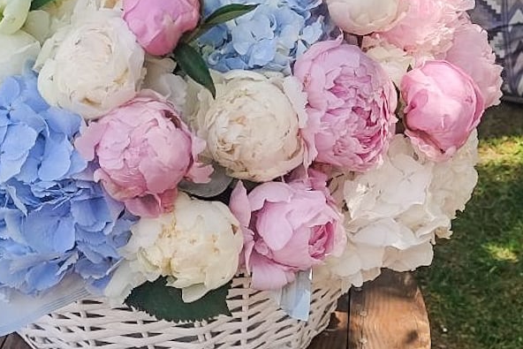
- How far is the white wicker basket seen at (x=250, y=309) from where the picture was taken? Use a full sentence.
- Relative to the camera, the white wicker basket seen at (x=250, y=309) sits at a depth of 126.9 cm.
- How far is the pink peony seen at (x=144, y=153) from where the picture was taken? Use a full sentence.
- Relative to the camera, the pink peony seen at (x=144, y=153) sits at a depth of 111.8 cm.
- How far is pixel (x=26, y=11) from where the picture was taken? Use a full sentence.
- Relative to the camera, pixel (x=26, y=11) sits at a depth of 120.8 cm.
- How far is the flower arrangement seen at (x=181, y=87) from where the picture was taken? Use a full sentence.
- Relative to the camera, the flower arrangement seen at (x=181, y=87) sits at a depth of 119.3 cm.
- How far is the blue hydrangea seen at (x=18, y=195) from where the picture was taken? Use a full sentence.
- Relative to the camera, the blue hydrangea seen at (x=18, y=195) sits at a depth of 113.9 cm.
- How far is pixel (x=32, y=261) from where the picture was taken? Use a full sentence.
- Relative to the camera, pixel (x=32, y=261) sits at a depth of 115.4 cm.
